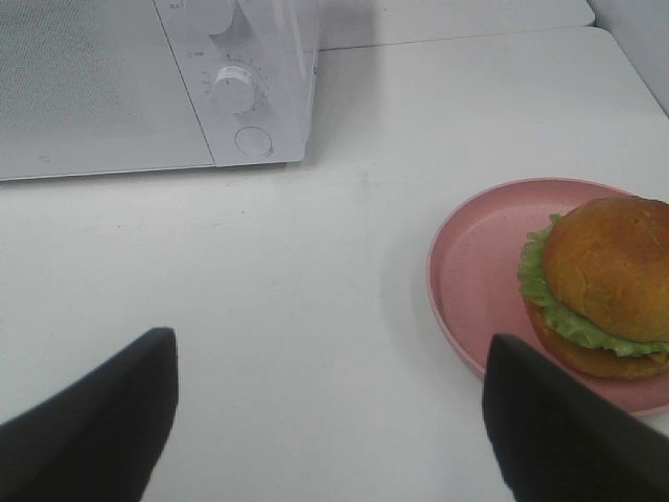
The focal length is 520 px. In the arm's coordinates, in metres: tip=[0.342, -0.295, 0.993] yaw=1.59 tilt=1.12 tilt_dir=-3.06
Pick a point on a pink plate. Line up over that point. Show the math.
Pink plate: at (475, 253)
Where the gripper would land: below the image
Offset right in the image ≈ 0.096 m
Offset up in the image ≈ 0.218 m
Image right, in the arm's axes = (cos(yaw), sin(yaw)) = (cos(1.59), sin(1.59)) = (-0.019, 1.000)
Image up, in the arm's axes = (-sin(yaw), cos(yaw)) = (-1.000, -0.019)
Move = offset right · image right + offset up · image up = 0.096 · (-0.019, 1.000) + 0.218 · (-1.000, -0.019) = (-0.220, 0.092) m
New position = tip + move = (0.342, -0.295) + (-0.220, 0.092) = (0.122, -0.203) m
Length of the move = √((-0.220)² + 0.092²) = 0.238 m
Lined up before the move (within 0.02 m)? 0.238 ≥ 0.02, so no
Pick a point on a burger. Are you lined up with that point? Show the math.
Burger: at (593, 271)
Where the gripper would land: below the image
Offset right in the image ≈ 0.139 m
Offset up in the image ≈ 0.132 m
Image right, in the arm's axes = (cos(yaw), sin(yaw)) = (cos(1.59), sin(1.59)) = (-0.019, 1.000)
Image up, in the arm's axes = (-sin(yaw), cos(yaw)) = (-1.000, -0.019)
Move = offset right · image right + offset up · image up = 0.139 · (-0.019, 1.000) + 0.132 · (-1.000, -0.019) = (-0.135, 0.136) m
New position = tip + move = (0.342, -0.295) + (-0.135, 0.136) = (0.207, -0.159) m
Length of the move = √((-0.135)² + 0.136²) = 0.192 m
Lined up (within 0.02 m)? 0.192 ≥ 0.02, so no
